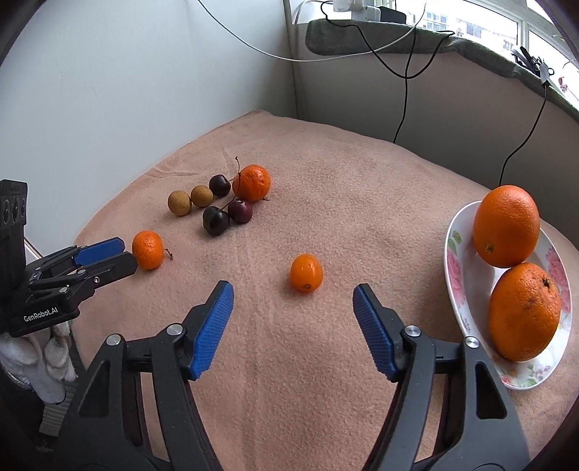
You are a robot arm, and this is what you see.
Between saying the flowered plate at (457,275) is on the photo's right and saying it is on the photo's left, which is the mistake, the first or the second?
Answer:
the second
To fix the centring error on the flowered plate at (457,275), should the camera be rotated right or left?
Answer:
right
